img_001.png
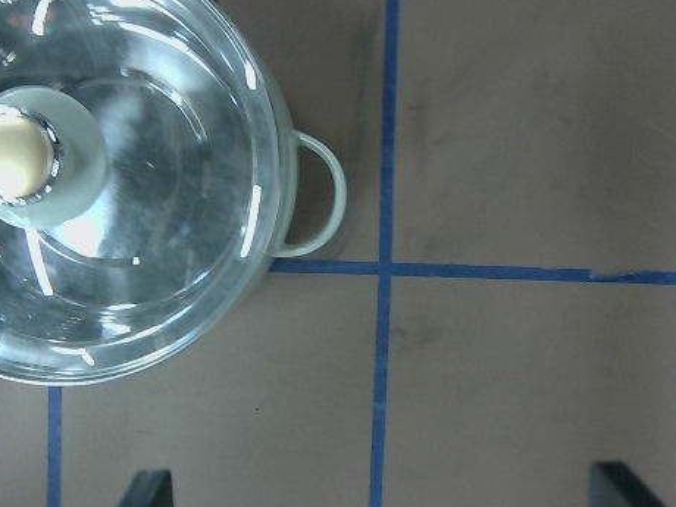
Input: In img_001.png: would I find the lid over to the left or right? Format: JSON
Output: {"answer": "left"}
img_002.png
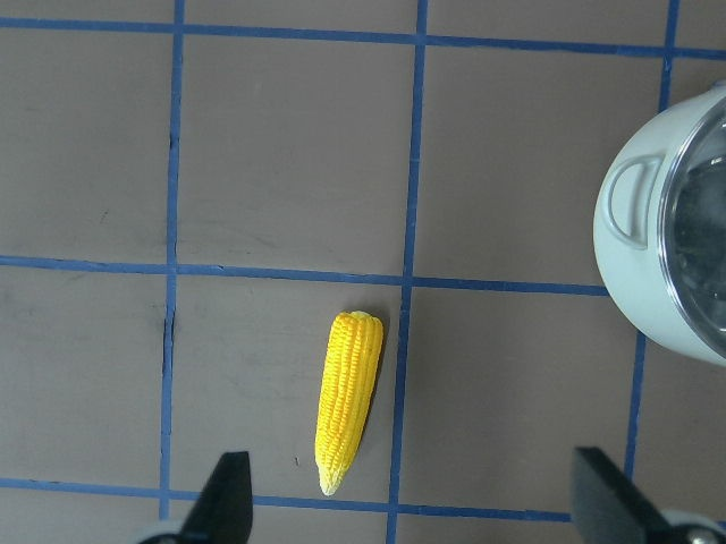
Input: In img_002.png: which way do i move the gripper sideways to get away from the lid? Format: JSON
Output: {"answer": "left"}
